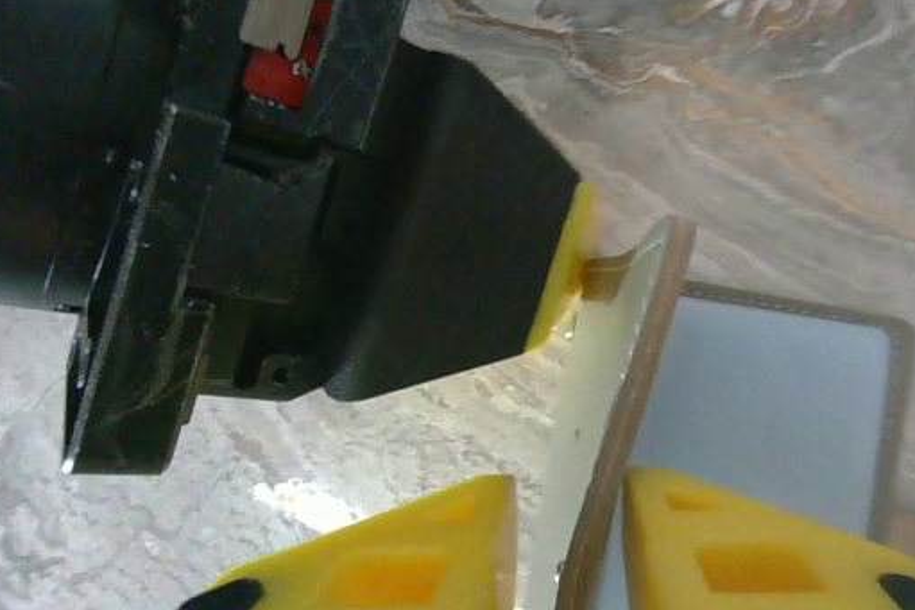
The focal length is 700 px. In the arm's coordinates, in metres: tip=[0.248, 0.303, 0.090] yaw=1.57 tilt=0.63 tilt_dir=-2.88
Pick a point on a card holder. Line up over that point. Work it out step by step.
Card holder: at (776, 401)
Spot straight below the gripper: (570, 505)
Offset right in the image: about 0.035 m
Offset up in the image: about 0.008 m
Image right, in the arm's axes = (cos(yaw), sin(yaw)) = (cos(1.57), sin(1.57)) = (0.001, 1.000)
Image up, in the arm's axes = (-sin(yaw), cos(yaw)) = (-1.000, 0.001)
Move = offset right * image right + offset up * image up = 0.035 * (0.001, 1.000) + 0.008 * (-1.000, 0.001) = (-0.008, 0.035) m
New position = tip + move = (0.248, 0.303) + (-0.008, 0.035) = (0.240, 0.338) m
Length of the move = sqrt((-0.008)^2 + 0.035^2) = 0.036 m
Already lined up (within 0.02 m)? 0.036 >= 0.02, so no
